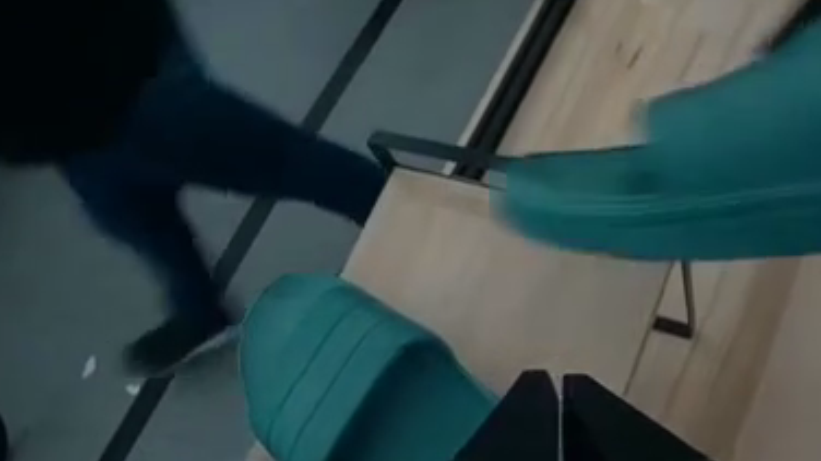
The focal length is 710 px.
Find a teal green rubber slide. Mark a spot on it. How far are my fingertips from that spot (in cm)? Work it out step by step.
Where the fingertips would meet: pixel (559, 412), depth: about 11.0 cm
Teal green rubber slide: pixel (370, 405), depth: about 34.5 cm
Forward = object depth - fingertip depth = 34.5 - 11.0 = 23.5 cm
Right of the fingertips: about -7.1 cm
Down from the fingertips: about 3.8 cm
Distance = sqrt(forward^2 + right^2 + down^2) = sqrt(23.5^2 + (-7.1)^2 + 3.8^2) = 24.8 cm
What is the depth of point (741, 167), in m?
0.235
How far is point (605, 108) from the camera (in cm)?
62.3
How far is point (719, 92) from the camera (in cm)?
23.7
